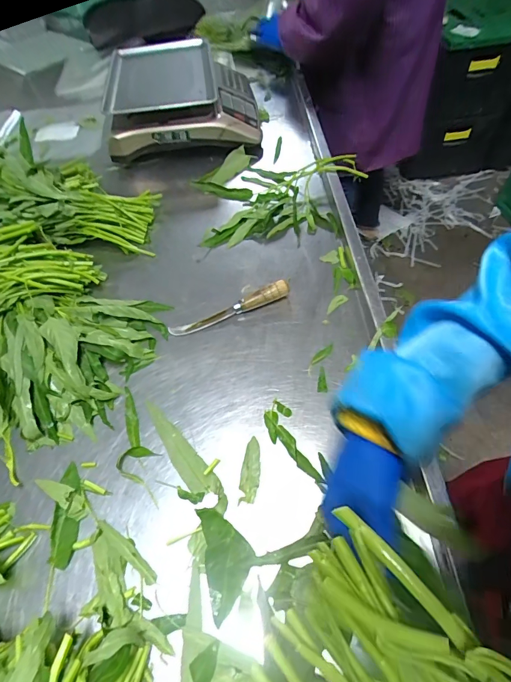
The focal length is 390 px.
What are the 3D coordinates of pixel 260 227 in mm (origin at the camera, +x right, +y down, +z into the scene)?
(9, -211, 717)

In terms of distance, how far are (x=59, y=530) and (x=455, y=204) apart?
204.4 cm

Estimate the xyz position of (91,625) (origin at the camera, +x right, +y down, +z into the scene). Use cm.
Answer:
(-17.4, 30.2, 41.1)

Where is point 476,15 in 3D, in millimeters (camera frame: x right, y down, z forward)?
(813, -1196, 1421)

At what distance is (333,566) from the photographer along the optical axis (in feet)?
0.920

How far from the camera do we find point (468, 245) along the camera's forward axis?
1689 millimetres

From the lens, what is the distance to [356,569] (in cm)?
27.2

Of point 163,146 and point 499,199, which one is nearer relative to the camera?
point 163,146

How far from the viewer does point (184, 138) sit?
79.4 centimetres

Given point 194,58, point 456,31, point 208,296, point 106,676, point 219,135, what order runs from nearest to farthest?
point 106,676, point 208,296, point 219,135, point 194,58, point 456,31

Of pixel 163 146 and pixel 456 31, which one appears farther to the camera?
pixel 456 31

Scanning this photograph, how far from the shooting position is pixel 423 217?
181.3 centimetres

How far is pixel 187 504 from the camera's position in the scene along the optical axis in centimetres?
47.2

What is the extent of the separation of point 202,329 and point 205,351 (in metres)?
0.040

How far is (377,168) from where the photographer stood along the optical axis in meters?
1.276

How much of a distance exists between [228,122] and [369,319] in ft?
1.684

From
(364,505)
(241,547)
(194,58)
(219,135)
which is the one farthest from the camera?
(194,58)

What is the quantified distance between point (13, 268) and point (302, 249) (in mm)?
474

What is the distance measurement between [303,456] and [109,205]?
0.562 meters

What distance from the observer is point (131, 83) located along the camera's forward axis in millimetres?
887

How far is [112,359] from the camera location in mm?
567

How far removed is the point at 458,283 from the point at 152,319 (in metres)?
1.390

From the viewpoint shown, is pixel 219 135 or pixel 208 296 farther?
pixel 219 135
